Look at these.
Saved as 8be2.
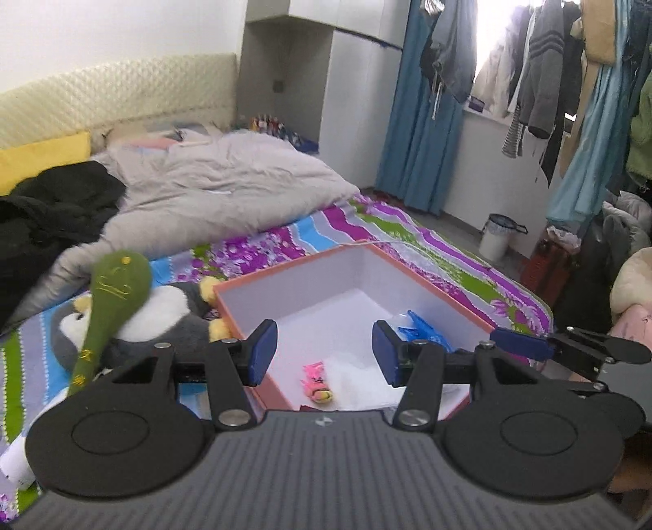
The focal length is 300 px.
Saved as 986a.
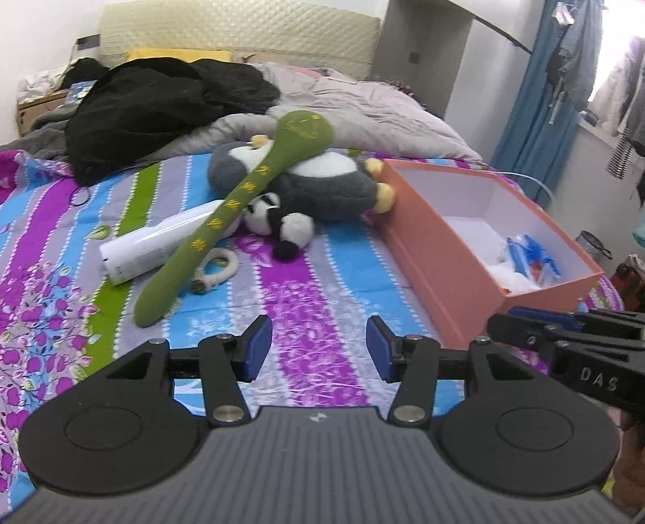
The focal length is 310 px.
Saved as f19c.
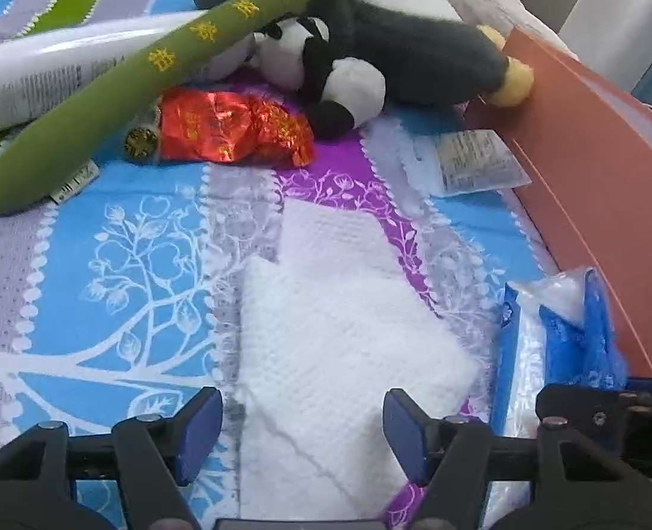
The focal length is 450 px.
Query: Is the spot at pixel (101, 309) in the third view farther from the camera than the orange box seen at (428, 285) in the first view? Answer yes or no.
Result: No
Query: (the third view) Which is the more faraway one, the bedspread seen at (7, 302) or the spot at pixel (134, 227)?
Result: The spot at pixel (134, 227)
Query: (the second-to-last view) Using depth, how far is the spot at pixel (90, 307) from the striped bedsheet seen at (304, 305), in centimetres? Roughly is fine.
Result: 27 cm
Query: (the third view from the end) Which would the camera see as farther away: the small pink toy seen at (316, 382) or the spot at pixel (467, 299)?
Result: The spot at pixel (467, 299)
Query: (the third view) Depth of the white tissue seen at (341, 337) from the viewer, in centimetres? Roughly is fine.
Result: 19 cm
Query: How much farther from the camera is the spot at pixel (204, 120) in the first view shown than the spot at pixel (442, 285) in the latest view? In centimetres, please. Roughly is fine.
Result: 146 cm
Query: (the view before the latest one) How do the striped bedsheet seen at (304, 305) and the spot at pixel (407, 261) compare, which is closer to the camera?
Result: The striped bedsheet seen at (304, 305)
